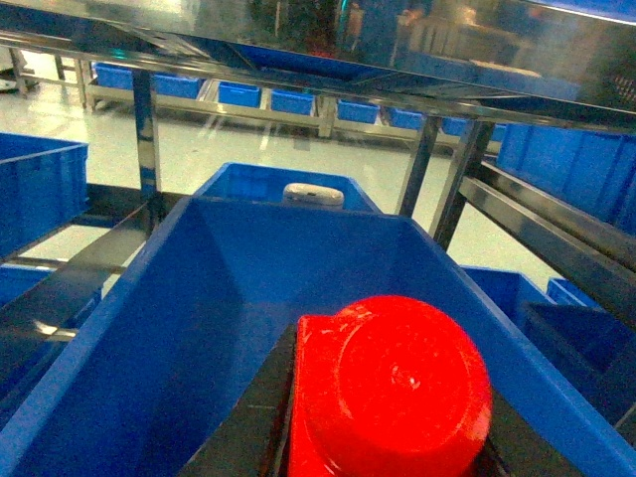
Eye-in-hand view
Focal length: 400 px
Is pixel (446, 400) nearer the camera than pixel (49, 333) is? yes
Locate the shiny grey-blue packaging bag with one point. The camera can't see the shiny grey-blue packaging bag from here.
